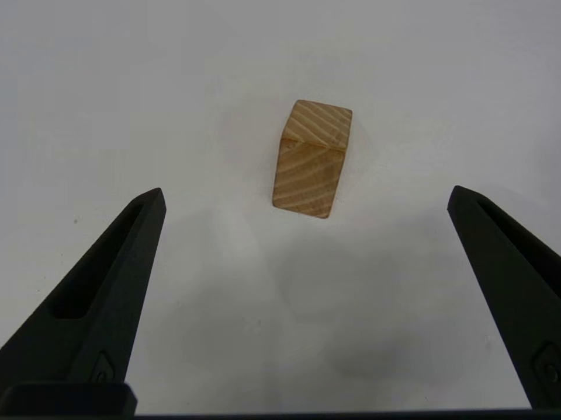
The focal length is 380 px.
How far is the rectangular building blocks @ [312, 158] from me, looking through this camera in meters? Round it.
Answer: around 0.14 m
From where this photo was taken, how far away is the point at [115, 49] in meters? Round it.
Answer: around 0.17 m
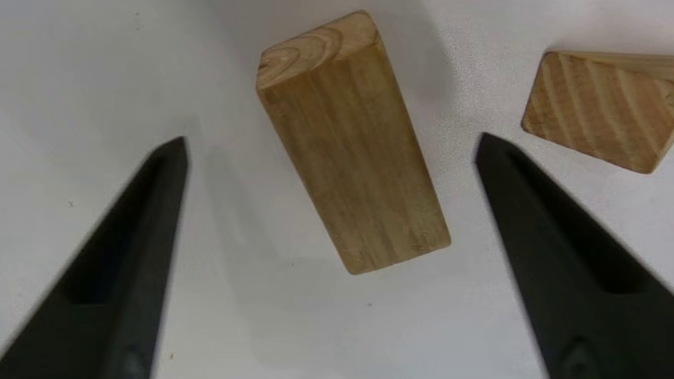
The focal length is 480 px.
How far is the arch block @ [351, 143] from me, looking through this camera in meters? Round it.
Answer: around 0.11 m
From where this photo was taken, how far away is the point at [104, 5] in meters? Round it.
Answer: around 0.12 m
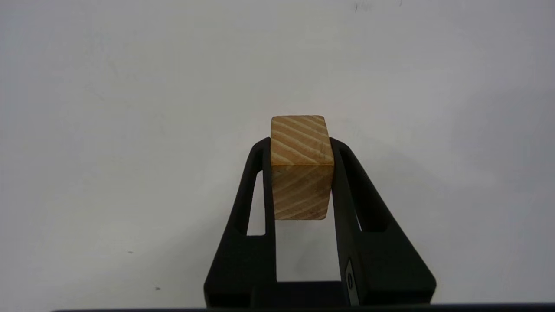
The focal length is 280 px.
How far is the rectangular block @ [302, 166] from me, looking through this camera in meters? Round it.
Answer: around 0.11 m
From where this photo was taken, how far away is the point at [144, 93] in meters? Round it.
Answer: around 0.16 m
